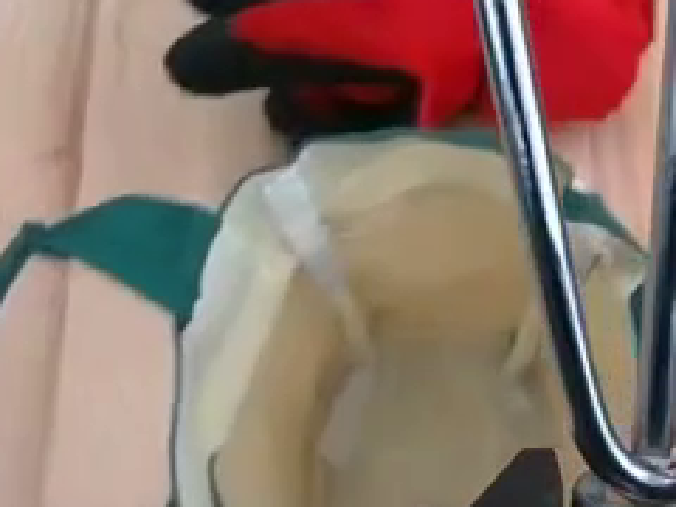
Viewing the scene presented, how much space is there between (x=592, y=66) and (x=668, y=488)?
0.978 ft

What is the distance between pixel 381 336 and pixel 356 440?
39 mm

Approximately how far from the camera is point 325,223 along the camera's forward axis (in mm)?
240

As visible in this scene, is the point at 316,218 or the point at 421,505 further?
the point at 421,505

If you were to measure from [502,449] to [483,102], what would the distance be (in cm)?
13.8

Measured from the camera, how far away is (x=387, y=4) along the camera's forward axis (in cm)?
33.8

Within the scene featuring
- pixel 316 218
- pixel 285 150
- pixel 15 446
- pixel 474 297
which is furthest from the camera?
pixel 285 150

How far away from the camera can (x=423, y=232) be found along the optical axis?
0.885 feet

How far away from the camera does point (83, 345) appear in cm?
35.5

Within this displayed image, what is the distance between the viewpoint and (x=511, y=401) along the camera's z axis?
0.33m

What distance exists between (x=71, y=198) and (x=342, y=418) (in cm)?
13.7

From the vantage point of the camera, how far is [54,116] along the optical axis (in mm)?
395

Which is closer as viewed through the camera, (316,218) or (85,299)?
(316,218)

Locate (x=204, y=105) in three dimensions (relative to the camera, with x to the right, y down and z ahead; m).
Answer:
(-0.051, -0.059, 0.396)

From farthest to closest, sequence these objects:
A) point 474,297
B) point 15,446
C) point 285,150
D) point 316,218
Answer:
point 285,150 → point 15,446 → point 474,297 → point 316,218

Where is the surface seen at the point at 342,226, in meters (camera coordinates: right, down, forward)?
(0.002, -0.007, 0.248)

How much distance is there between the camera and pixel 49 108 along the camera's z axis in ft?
1.30

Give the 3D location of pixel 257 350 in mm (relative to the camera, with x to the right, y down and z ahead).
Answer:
(-18, 24, 231)

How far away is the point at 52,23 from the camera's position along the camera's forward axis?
16.29 inches

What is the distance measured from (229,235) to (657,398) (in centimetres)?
13.7

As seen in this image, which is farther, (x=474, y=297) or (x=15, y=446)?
(x=15, y=446)

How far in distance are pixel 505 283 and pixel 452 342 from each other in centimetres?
5.1

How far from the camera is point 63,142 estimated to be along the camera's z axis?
0.39m
